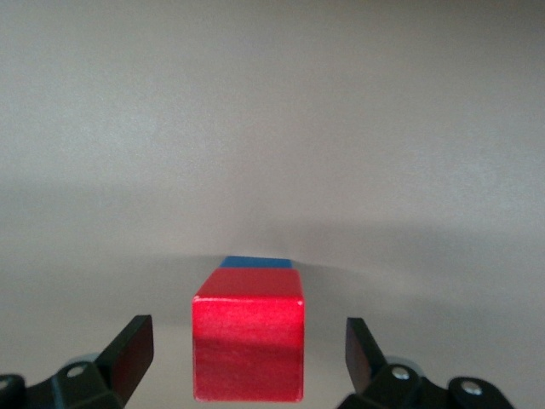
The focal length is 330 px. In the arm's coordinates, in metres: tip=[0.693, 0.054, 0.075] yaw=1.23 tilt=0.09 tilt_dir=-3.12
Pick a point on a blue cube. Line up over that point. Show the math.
Blue cube: at (255, 262)
Where the gripper would land: (252, 325)
Offset right in the image ~ -0.004 m
Offset up in the image ~ 0.019 m
Image right, in the arm's axes = (cos(yaw), sin(yaw)) = (cos(1.23), sin(1.23)) = (0.334, 0.942)
Image up, in the arm's axes = (-sin(yaw), cos(yaw)) = (-0.942, 0.334)
Move = offset right * image right + offset up * image up = -0.004 * (0.334, 0.942) + 0.019 * (-0.942, 0.334) = (-0.019, 0.003) m
New position = tip + move = (0.693, 0.054) + (-0.019, 0.003) = (0.674, 0.057) m
Length of the move = sqrt((-0.019)**2 + 0.003**2) = 0.019 m
Lined up already (within 0.02 m)? 0.019 < 0.02, so yes
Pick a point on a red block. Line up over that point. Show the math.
Red block: at (248, 345)
Where the gripper would land: (252, 325)
Offset right in the image ~ -0.001 m
Offset up in the image ~ -0.001 m
Image right, in the arm's axes = (cos(yaw), sin(yaw)) = (cos(1.23), sin(1.23)) = (0.334, 0.942)
Image up, in the arm's axes = (-sin(yaw), cos(yaw)) = (-0.942, 0.334)
Move = offset right * image right + offset up * image up = -0.001 * (0.334, 0.942) + (-0.001) * (-0.942, 0.334) = (0.001, -0.001) m
New position = tip + move = (0.693, 0.054) + (0.001, -0.001) = (0.694, 0.053) m
Length of the move = sqrt(0.001**2 + (-0.001)**2) = 0.001 m
Lined up already (within 0.02 m)? 0.001 < 0.02, so yes
